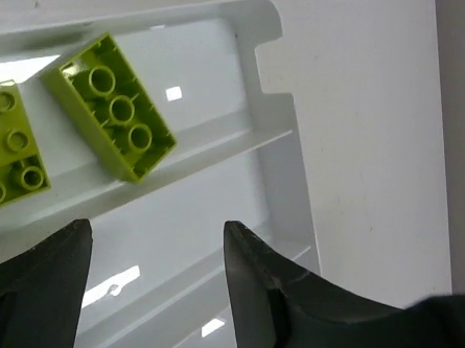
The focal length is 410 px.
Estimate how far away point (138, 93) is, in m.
0.193
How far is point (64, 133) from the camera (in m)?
0.195
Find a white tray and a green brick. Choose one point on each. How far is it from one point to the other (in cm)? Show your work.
White tray: at (157, 278), depth: about 23.6 cm
Green brick: at (96, 87), depth: about 18.6 cm
Gap across the image: about 10.2 cm
Depth gap = 23.6 - 18.6 = 5.0 cm
Total distance = sqrt(gap across the image^2 + depth gap^2) = sqrt(10.2^2 + 5.0^2) = 11.4 cm
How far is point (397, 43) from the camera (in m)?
0.391
